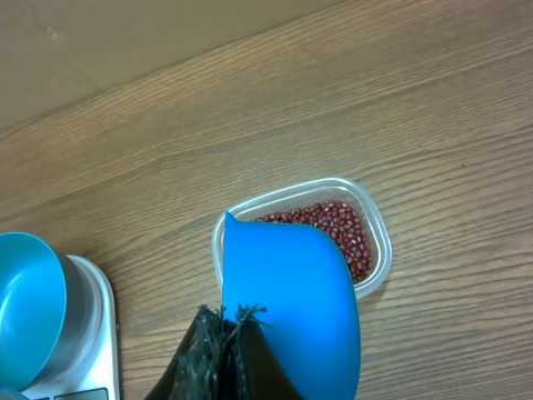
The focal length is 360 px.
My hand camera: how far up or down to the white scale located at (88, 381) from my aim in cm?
down 27.7
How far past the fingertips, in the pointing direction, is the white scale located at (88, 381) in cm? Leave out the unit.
20.2
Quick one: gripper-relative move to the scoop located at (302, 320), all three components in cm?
right 1.6, up 1.0, back 0.6
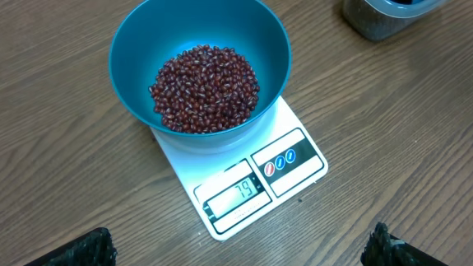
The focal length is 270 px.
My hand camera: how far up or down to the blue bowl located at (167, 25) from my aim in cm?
up 6.5
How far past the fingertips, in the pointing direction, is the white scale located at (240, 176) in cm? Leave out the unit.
18.0
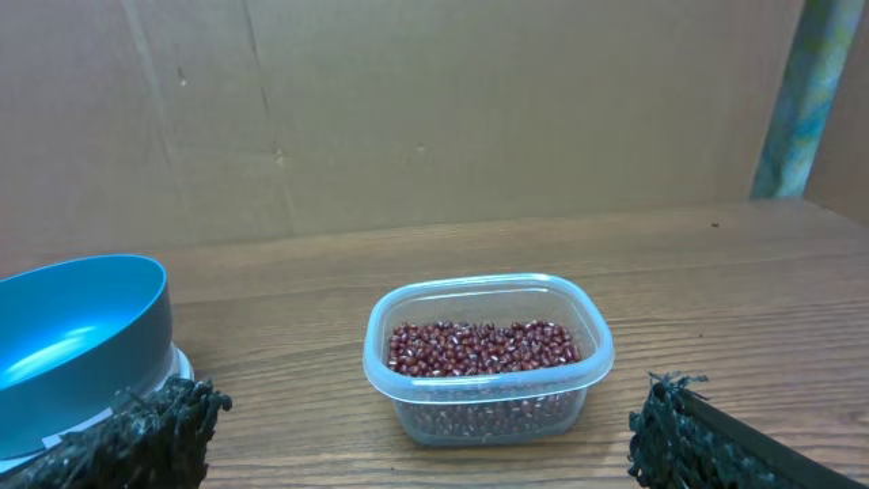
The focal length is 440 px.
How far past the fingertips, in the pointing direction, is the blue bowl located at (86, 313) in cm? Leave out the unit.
23.7
